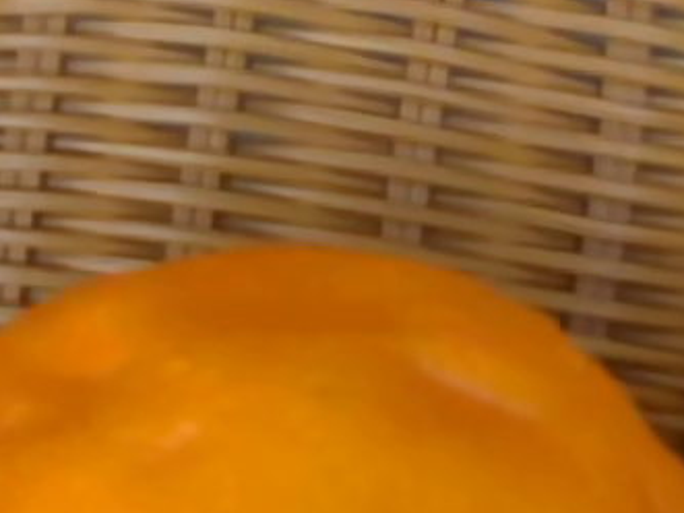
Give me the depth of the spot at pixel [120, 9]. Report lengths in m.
0.171 m
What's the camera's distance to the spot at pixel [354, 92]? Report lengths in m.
0.173 m
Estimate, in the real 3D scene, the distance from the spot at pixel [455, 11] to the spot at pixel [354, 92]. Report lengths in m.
0.017 m
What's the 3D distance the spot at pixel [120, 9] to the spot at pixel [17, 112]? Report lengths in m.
0.020 m
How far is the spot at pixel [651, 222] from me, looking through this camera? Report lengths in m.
0.176 m
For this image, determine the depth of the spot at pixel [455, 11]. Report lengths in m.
0.172 m
